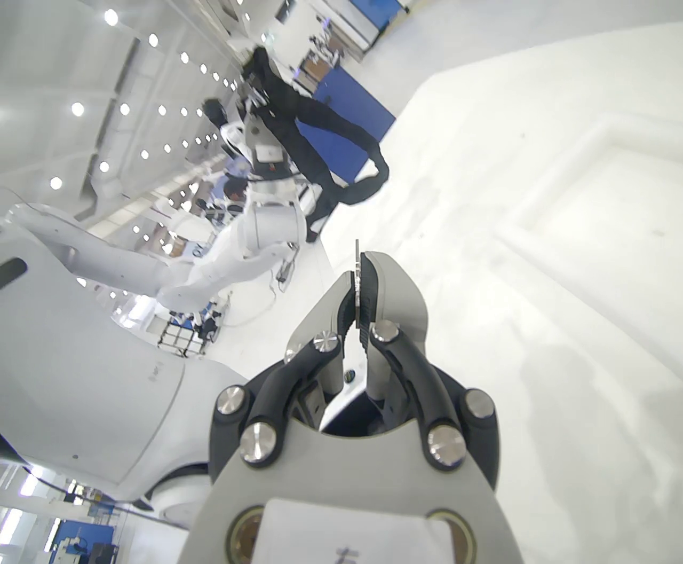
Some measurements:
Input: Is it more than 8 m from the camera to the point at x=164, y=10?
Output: no
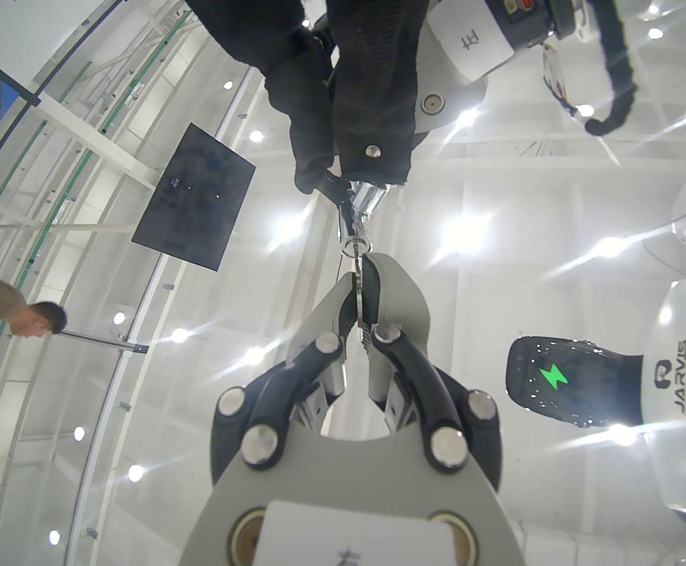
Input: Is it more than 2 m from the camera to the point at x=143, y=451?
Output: yes
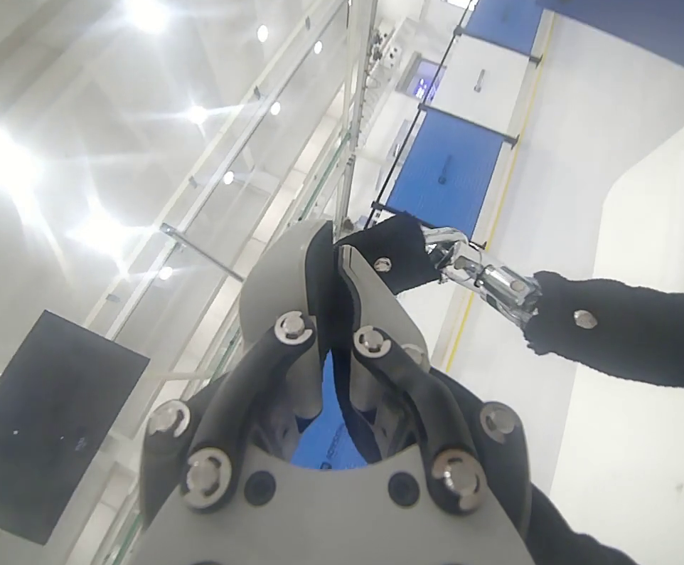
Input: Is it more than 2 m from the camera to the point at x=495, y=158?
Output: yes
